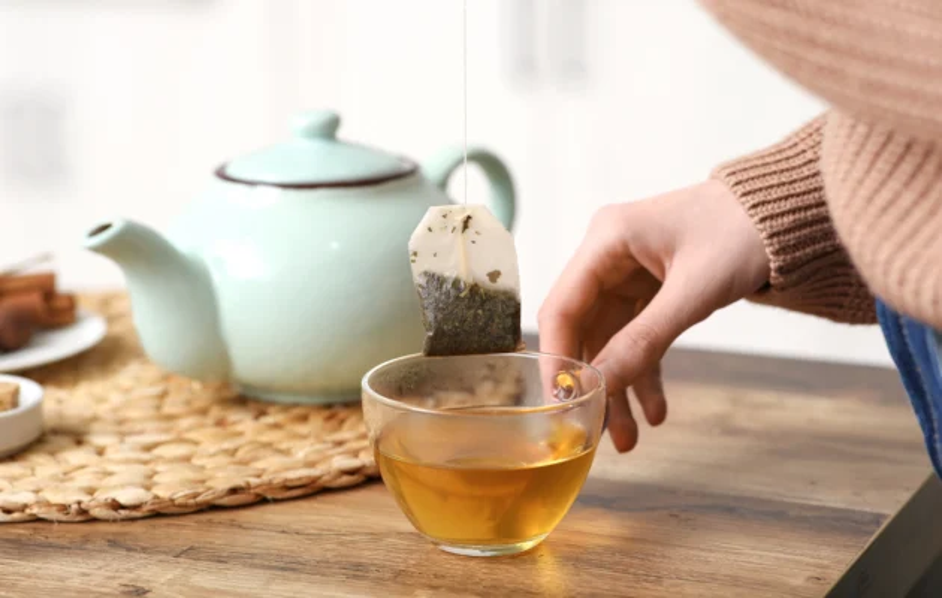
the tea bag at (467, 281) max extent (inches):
2.5
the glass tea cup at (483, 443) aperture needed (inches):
3.6
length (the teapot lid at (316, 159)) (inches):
3.9
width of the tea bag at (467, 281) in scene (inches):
1.7
